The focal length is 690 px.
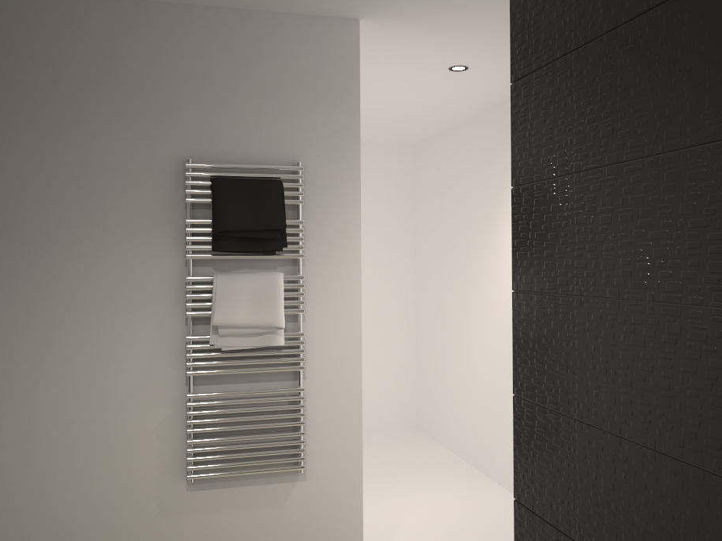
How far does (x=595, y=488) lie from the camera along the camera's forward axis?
4.96 feet

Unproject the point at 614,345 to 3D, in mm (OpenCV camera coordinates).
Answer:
(525, 156, 1438)

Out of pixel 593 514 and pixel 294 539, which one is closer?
pixel 593 514

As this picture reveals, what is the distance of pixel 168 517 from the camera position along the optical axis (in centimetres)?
278

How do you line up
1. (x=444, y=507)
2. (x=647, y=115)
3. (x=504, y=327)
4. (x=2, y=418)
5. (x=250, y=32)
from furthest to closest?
(x=504, y=327)
(x=444, y=507)
(x=250, y=32)
(x=2, y=418)
(x=647, y=115)

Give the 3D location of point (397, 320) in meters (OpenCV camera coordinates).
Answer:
(0.32, 0.44, 6.17)

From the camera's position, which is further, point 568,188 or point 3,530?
point 3,530

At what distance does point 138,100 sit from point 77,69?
247 millimetres

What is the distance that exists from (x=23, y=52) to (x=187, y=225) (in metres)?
0.88

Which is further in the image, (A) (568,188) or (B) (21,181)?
(B) (21,181)

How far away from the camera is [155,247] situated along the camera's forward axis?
2.76 meters

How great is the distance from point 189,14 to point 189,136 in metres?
0.49

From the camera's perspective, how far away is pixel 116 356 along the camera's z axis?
272 cm

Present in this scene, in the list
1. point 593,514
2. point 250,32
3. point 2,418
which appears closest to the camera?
point 593,514

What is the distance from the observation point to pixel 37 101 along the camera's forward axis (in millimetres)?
2639

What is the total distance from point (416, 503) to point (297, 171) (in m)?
2.41

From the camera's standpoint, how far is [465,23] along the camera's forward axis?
3.03 metres

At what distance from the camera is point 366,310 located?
20.0 ft

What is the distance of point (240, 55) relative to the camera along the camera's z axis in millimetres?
2834

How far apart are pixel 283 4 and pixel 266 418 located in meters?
1.68

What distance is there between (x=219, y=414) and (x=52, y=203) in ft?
3.44

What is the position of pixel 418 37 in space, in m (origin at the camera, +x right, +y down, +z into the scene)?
(0.27, -1.09, 3.22)

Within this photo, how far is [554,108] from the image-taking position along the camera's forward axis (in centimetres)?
165
